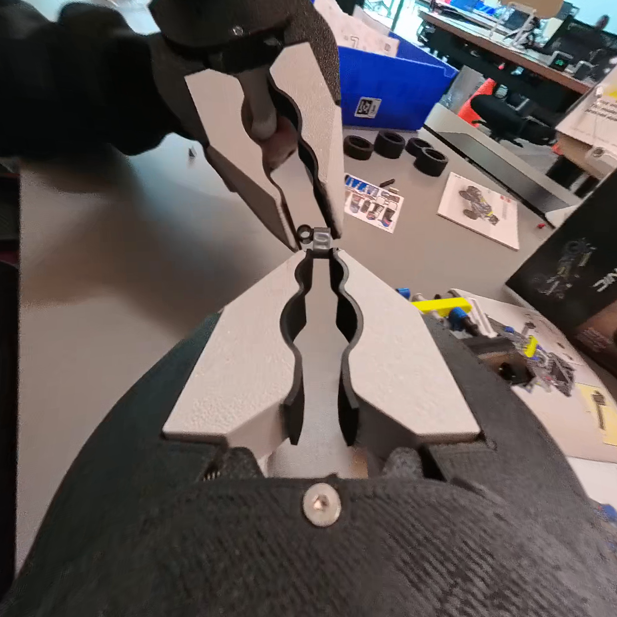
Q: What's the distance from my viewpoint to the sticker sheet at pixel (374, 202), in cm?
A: 36.1 centimetres.
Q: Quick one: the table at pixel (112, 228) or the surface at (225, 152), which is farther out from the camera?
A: The table at pixel (112, 228).
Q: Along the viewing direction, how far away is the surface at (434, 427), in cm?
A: 6.6 centimetres.
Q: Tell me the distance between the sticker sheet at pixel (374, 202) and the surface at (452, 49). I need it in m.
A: 2.048 metres.
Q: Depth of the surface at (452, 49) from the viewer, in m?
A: 1.684 metres.
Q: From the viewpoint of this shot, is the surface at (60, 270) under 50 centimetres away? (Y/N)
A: Y.
